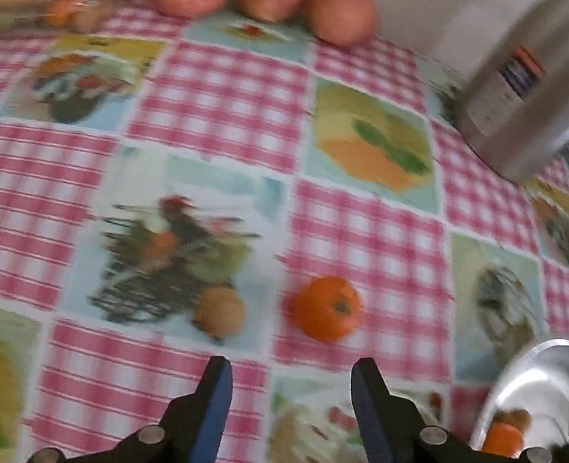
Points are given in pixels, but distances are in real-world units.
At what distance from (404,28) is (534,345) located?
1.193 ft

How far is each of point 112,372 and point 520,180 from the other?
39.7cm

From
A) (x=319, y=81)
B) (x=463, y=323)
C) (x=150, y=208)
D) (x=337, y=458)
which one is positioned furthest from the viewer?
(x=319, y=81)

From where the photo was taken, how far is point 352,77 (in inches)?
12.52

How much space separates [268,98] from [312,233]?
11.9cm

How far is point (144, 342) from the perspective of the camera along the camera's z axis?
17.5 cm

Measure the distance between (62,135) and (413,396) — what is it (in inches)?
11.46

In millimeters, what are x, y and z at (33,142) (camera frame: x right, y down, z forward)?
(-175, -67, 207)

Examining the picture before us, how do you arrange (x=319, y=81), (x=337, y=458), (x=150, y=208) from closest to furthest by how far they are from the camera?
(x=337, y=458)
(x=150, y=208)
(x=319, y=81)

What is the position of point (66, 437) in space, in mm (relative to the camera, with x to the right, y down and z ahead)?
(-113, 101, 139)

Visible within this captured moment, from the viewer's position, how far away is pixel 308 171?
251 millimetres

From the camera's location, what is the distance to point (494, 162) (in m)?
0.319

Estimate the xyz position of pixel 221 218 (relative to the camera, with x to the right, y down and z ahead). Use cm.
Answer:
(-3.8, -0.8, 21.9)

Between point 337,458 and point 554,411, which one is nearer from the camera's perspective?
point 337,458

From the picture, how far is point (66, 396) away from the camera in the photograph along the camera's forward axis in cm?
14.9

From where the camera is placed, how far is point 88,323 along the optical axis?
0.170m

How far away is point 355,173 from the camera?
0.262m

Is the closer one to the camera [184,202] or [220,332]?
[220,332]

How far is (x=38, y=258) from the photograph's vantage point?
0.582 feet

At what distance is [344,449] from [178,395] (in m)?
0.096

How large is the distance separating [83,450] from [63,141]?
195 millimetres

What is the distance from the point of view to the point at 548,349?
0.209 m

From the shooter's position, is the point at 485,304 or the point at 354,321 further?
the point at 485,304
